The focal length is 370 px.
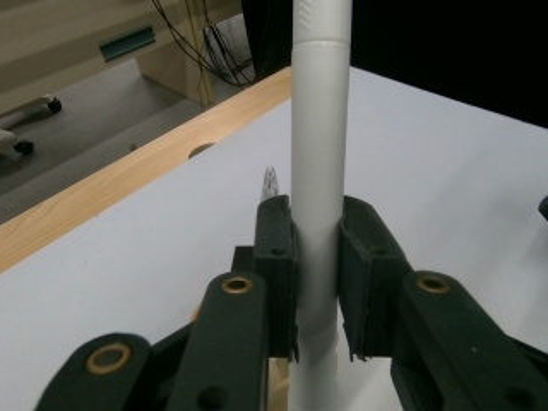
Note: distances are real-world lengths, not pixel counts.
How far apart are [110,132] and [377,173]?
156.9 centimetres

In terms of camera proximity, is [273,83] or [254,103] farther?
[273,83]

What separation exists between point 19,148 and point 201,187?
1.55 metres

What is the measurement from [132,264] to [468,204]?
302 millimetres

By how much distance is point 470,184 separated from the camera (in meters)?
0.35

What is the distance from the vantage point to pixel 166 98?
1845 mm

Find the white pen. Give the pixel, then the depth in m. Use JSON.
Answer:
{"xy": [321, 137], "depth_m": 0.085}

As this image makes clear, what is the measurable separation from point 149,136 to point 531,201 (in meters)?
1.53

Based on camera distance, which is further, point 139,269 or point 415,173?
point 415,173

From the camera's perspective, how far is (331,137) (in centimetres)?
8.5

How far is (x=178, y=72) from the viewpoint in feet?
5.81

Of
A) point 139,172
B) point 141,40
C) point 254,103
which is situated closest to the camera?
point 139,172

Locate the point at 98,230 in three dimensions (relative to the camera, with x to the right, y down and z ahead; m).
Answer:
(-0.166, 0.024, 0.350)

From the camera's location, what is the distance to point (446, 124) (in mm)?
428

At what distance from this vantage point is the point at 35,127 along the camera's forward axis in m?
1.75

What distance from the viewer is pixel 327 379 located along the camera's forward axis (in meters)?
0.10

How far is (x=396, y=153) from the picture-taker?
397mm

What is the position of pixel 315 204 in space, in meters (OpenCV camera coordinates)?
(0.010, 0.000, 0.089)
